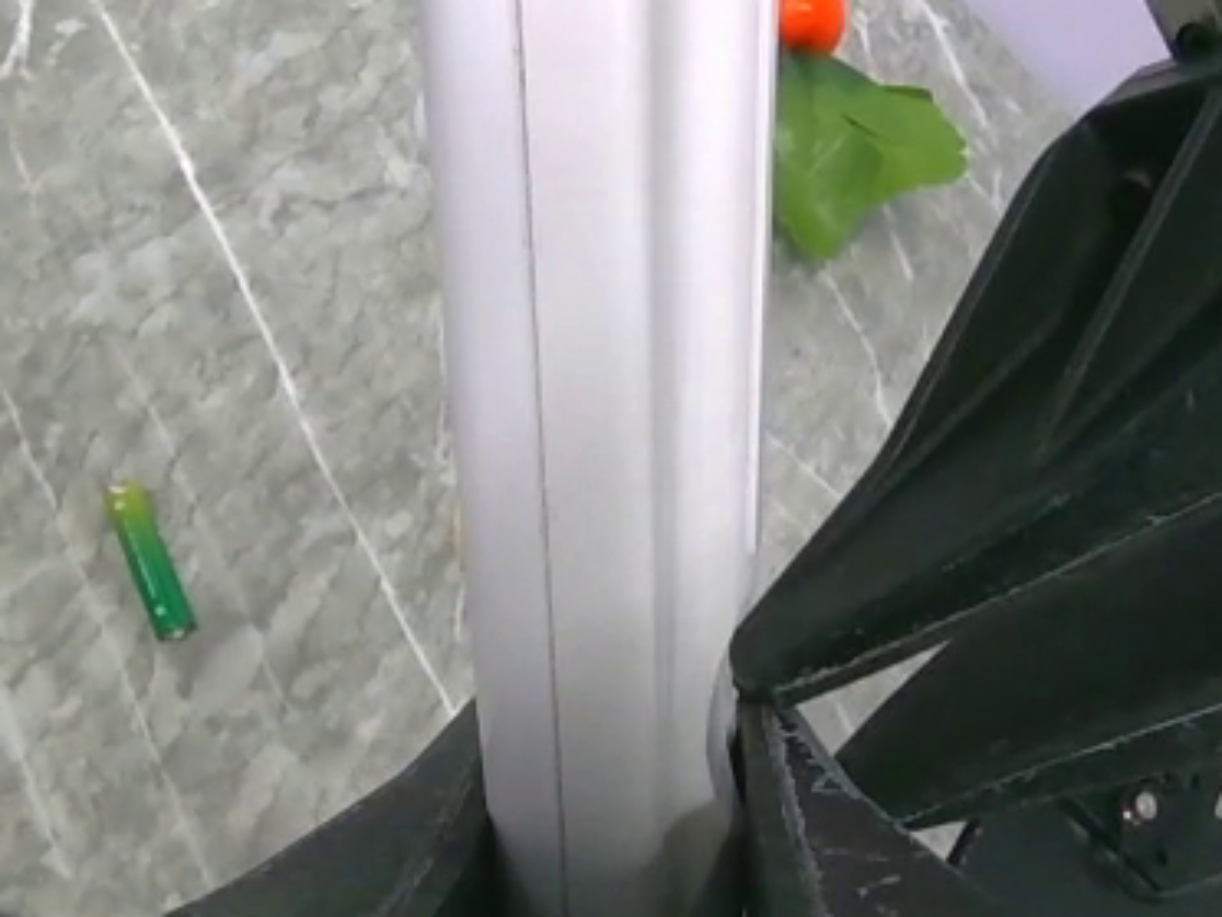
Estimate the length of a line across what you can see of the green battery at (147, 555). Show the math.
Actual size ≈ 4.3 cm
Endpoints: (122, 486), (177, 637)
Size in pixels = √((177 − 122)² + (637 − 486)²) = 161 px
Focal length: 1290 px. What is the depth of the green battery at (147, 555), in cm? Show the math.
Depth = focal length × actual size / size in pixels = 1290 × 4.3 / 161 = 34.5 cm
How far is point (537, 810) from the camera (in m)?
0.097
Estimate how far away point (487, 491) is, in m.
0.085
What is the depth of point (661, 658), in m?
0.092
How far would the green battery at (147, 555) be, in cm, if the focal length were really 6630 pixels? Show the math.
Depth = focal length × actual size / size in pixels = 6630 × 4.3 / 161 = 177.1 cm
